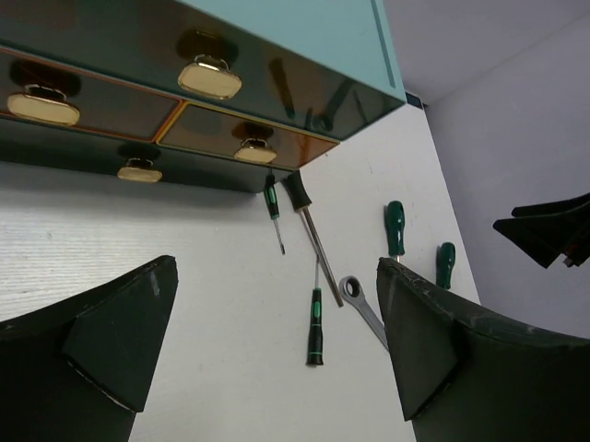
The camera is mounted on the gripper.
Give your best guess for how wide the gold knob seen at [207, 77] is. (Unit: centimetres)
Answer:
Maybe 2.6 cm.
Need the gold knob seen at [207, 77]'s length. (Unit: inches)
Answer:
close to 1.5 in
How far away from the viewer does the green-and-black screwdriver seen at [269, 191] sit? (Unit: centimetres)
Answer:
About 48.4 cm from the camera.
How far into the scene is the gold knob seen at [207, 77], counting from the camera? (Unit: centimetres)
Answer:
22.5 cm from the camera.
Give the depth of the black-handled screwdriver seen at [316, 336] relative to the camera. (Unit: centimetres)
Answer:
About 46.0 cm.
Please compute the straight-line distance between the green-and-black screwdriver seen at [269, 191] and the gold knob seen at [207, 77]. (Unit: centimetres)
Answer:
Around 26.5 cm, point to point.
